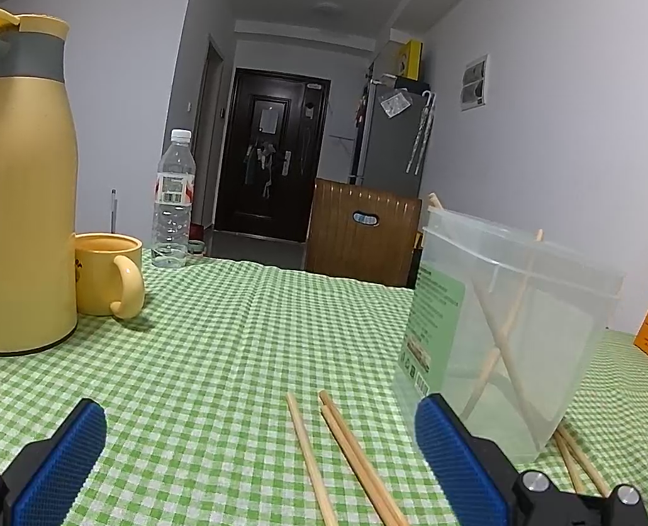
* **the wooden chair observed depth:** 4.5 ft
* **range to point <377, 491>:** 0.7 ft
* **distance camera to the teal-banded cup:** Not in view
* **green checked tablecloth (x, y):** <198, 371>
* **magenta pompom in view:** No
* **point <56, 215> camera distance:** 0.9 ft
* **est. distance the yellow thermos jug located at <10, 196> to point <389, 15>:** 13.2 ft
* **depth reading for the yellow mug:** 1.2 ft
